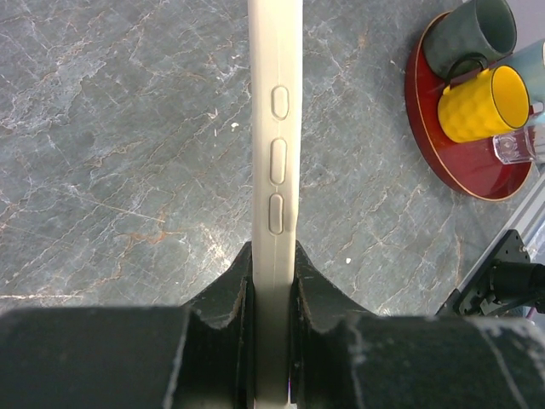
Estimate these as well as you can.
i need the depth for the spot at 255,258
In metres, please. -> Its depth is about 0.096 metres.
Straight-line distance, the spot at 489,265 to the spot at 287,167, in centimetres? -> Around 54.1 centimetres.
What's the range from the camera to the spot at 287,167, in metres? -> About 0.086 metres from the camera.
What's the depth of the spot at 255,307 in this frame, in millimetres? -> Around 97 millimetres.
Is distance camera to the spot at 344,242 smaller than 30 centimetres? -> No
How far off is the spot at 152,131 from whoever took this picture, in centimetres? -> Roughly 31.1 centimetres.
